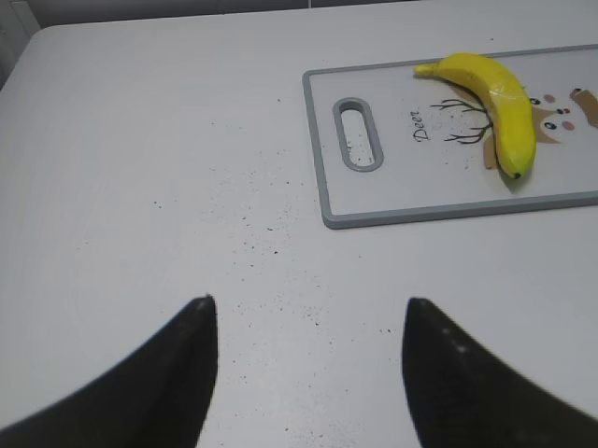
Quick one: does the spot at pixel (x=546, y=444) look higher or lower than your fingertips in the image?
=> lower
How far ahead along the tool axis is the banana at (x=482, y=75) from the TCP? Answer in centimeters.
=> 38.8 cm
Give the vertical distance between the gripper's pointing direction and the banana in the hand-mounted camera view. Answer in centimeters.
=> up: 3.7 cm
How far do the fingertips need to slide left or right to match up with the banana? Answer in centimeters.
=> right: 17.9 cm
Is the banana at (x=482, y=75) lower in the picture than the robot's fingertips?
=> no
